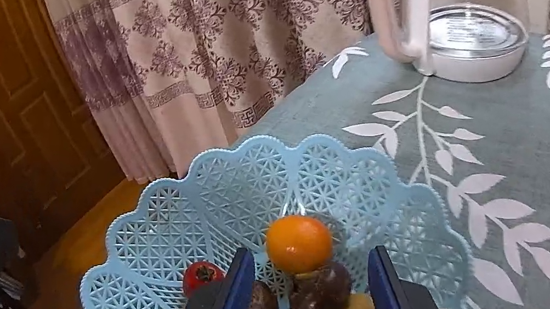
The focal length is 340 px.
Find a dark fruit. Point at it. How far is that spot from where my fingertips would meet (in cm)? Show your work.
Where the fingertips would meet: at (314, 262), depth ≈ 12.9 cm
Dark fruit: at (318, 296), depth ≈ 15.8 cm
Forward = object depth − fingertip depth = 15.8 − 12.9 = 2.9 cm
Right of the fingertips ≈ 0.3 cm
Down from the fingertips ≈ 2.6 cm
Straight-line distance = √(forward² + right² + down²) = √(2.9² + 0.3² + 2.6²) = 3.9 cm
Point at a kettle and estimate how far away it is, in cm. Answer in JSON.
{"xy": [461, 24], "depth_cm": 31.5}
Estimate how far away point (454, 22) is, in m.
0.316
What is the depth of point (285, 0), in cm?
65.9
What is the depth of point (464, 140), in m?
0.261
